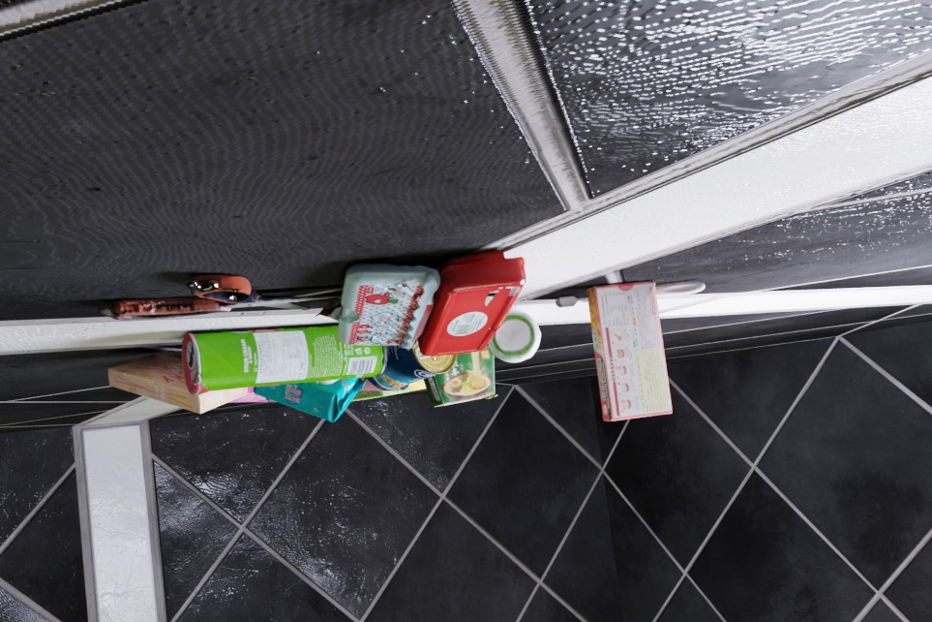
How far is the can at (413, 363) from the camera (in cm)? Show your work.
Endpoints: (371, 379), (454, 363)
Real size: about 10.8 cm
Apparent size = sqrt((454 - 371)^2 + (379 - 363)^2) = 85 px
Focal length: about 890 px
Distance = focal length * real size / apparent size = 890 * 10.8 / 85 = 113.1 cm
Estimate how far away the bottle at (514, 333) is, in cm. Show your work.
Endpoints: (531, 316), (503, 361)
Real size: about 7.3 cm
Apparent size = sqrt((531 - 503)^2 + (361 - 316)^2) = 53 px
Distance = focal length * real size / apparent size = 890 * 7.3 / 53 = 122.6 cm
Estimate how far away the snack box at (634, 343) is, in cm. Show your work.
Endpoints: (620, 283), (638, 418)
Real size: about 15.8 cm
Apparent size = sqrt((638 - 620)^2 + (418 - 283)^2) = 136 px
Distance = focal length * real size / apparent size = 890 * 15.8 / 136 = 103.4 cm
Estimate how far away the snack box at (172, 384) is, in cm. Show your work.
Endpoints: (118, 364), (234, 400)
Real size: about 15.0 cm
Apparent size = sqrt((234 - 118)^2 + (400 - 364)^2) = 121 px
Distance = focal length * real size / apparent size = 890 * 15.0 / 121 = 110.3 cm
